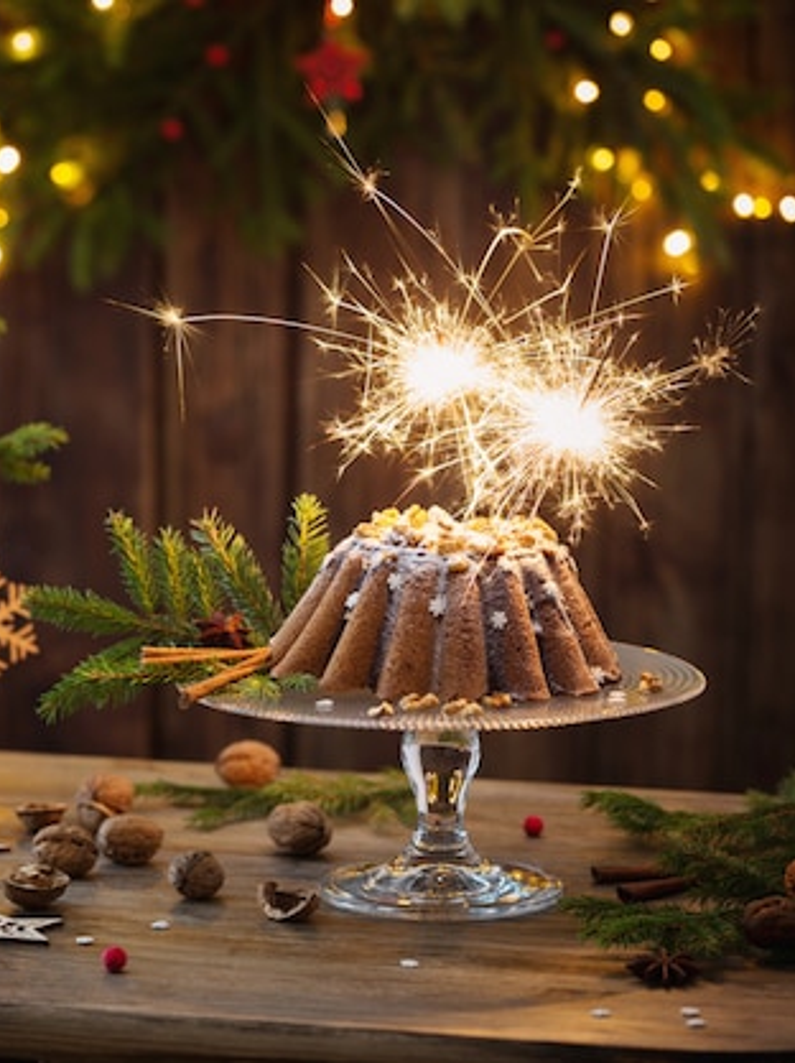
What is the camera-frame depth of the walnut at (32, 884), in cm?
172.3
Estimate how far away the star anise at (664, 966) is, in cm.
155.0
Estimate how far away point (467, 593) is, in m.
1.766
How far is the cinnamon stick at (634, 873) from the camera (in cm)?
182.1
